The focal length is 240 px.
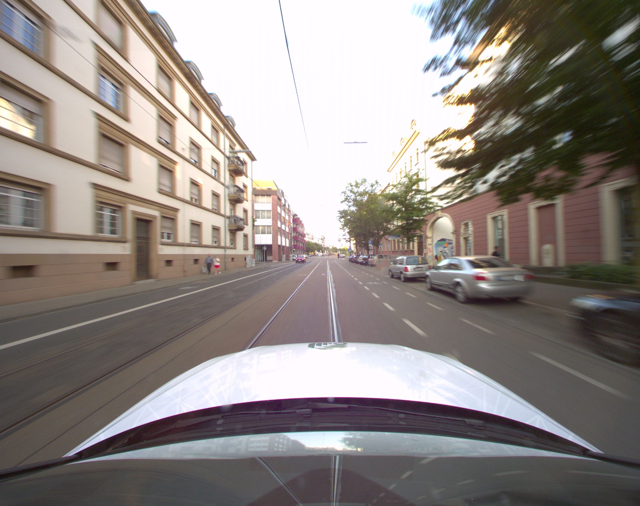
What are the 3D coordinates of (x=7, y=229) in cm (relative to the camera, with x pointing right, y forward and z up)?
(-1038, 785, 70)

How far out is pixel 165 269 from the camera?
15430 millimetres

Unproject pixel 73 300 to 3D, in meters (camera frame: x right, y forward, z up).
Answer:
(-9.06, 8.65, -1.76)

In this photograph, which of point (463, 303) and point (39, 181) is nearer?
point (463, 303)

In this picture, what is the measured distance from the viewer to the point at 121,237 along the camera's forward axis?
12.3 m

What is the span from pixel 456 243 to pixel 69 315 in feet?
74.1

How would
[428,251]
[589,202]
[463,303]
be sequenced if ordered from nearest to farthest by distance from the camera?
1. [463,303]
2. [428,251]
3. [589,202]

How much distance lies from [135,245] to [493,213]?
21.5 meters

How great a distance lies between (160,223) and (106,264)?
164 inches

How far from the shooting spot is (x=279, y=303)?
7.32 meters

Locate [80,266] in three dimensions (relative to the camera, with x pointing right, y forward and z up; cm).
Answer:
(-1030, 1013, -61)

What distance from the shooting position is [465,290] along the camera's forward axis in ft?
23.2

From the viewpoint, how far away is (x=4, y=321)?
623cm

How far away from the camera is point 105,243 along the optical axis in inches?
442

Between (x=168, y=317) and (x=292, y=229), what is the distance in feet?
234

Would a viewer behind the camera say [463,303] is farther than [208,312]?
Yes

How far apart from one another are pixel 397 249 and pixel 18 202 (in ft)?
118

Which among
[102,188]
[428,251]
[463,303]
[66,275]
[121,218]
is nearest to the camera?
[463,303]

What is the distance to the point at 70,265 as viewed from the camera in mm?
9729

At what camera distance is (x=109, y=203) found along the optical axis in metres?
11.5

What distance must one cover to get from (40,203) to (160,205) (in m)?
6.09

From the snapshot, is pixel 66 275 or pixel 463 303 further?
pixel 66 275

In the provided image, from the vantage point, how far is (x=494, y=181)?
7.33 m
